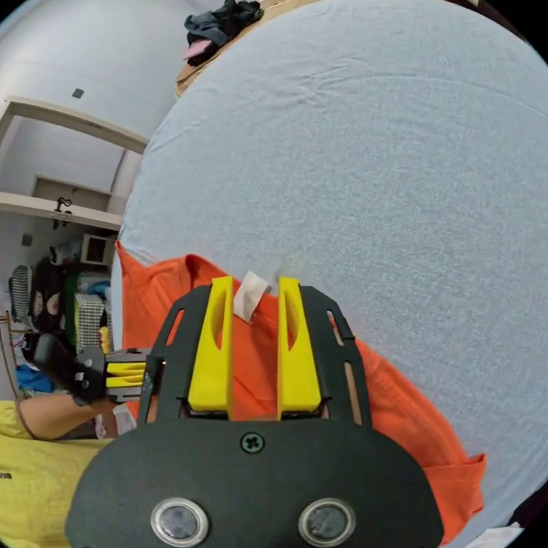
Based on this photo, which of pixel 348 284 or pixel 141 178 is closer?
pixel 348 284

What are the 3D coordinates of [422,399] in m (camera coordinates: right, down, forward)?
(0.152, 0.120, 0.147)

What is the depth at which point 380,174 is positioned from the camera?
0.206m

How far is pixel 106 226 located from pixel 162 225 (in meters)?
1.321

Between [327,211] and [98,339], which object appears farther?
[98,339]

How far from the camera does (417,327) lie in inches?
6.80

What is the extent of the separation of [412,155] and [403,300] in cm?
16.8

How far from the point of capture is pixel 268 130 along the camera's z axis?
298 millimetres

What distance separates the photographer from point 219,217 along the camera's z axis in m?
0.330

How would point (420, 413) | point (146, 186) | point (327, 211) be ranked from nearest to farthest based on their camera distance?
point (420, 413) < point (327, 211) < point (146, 186)

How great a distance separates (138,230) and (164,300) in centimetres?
29.4

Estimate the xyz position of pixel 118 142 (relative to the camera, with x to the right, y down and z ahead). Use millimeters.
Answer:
(-1759, -1589, 1660)

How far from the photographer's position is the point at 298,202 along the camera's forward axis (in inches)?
10.16

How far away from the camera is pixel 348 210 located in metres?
0.224

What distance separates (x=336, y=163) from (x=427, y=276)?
0.560 ft

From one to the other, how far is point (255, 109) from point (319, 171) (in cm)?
21.8

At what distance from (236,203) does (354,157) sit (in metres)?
0.189

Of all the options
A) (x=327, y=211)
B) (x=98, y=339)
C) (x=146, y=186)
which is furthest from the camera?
(x=98, y=339)

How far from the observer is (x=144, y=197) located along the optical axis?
0.521 metres

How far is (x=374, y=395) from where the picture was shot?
172mm

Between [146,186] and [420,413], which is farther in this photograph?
[146,186]

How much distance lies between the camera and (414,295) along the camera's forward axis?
0.179 m

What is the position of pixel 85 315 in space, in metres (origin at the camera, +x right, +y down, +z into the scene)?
(-1.467, 0.298, 1.136)
